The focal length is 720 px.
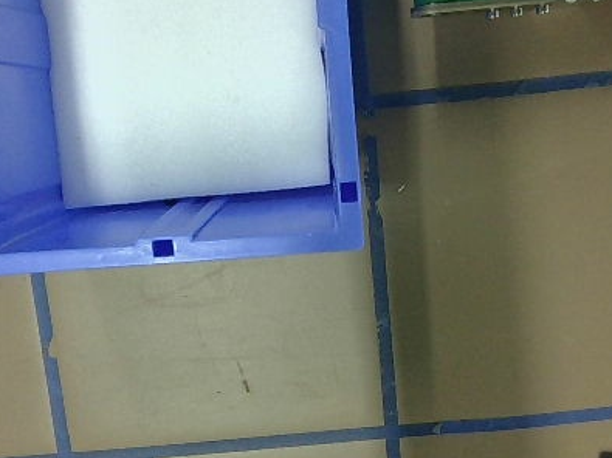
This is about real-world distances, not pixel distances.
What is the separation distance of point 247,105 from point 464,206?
15.9 cm

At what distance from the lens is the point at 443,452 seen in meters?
0.507

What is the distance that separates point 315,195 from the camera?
429mm

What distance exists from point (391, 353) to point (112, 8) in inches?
11.31

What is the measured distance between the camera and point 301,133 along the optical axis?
0.433 meters

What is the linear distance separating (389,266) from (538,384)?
0.133 metres

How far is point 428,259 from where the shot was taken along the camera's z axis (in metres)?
0.483

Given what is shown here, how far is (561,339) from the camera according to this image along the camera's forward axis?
488 millimetres

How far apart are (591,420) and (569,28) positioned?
267 mm

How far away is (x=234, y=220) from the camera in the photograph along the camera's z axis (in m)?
0.385

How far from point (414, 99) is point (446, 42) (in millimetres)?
42

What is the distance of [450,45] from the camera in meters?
0.458

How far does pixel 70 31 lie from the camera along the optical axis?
16.99 inches

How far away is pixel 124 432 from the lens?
1.693ft

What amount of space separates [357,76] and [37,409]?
1.062ft

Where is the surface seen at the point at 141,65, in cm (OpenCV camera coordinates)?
(-9.8, -9.8, 42.9)

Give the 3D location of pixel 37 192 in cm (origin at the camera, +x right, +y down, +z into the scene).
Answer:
(-15.3, -2.1, 41.3)

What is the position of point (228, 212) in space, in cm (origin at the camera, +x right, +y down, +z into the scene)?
(-4.3, -0.9, 40.3)
